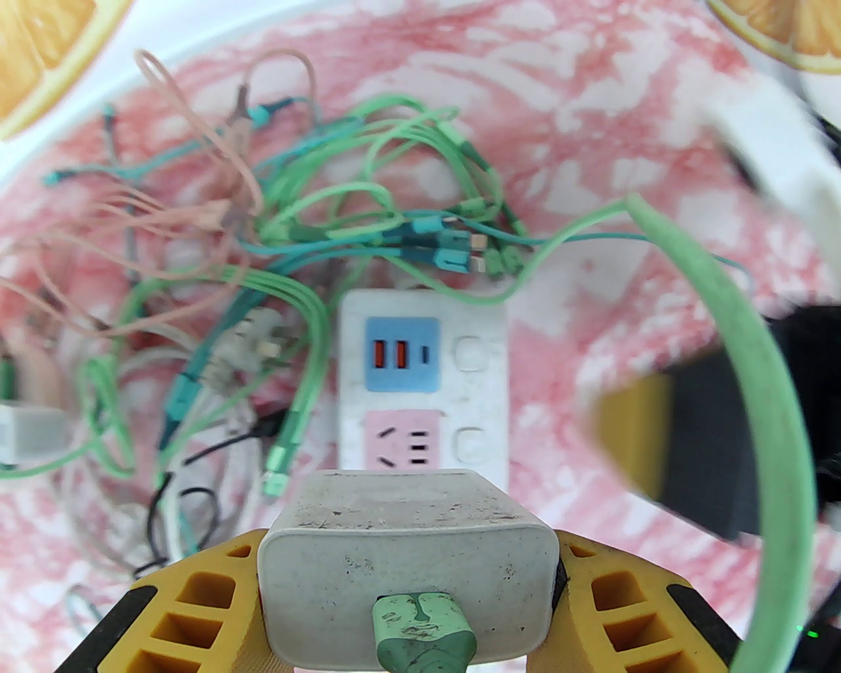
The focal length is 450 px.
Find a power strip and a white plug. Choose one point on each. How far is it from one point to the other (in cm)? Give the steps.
Power strip: pixel (486, 394), depth ≈ 20.1 cm
White plug: pixel (408, 526), depth ≈ 7.0 cm
Difference in the image plane ≈ 3.7 cm
Depth difference = 20.1 − 7.0 = 13.1 cm
Straight-line distance = √(difference in the image plane² + depth difference²) = √(3.7² + 13.1²) = 13.6 cm
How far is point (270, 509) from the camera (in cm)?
21.5
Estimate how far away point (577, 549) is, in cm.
8.1
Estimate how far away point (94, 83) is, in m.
0.246
